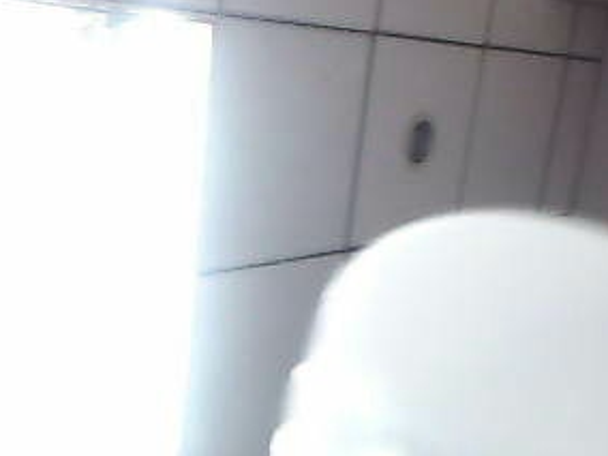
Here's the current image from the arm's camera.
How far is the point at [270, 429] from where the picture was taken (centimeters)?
234.2 cm
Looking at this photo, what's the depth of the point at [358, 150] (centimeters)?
238.1 cm
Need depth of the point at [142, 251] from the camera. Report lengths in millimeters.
1932 mm
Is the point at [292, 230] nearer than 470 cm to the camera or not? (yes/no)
yes
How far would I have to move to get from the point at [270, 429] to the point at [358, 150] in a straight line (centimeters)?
71.0 cm
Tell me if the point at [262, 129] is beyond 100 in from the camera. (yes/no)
no
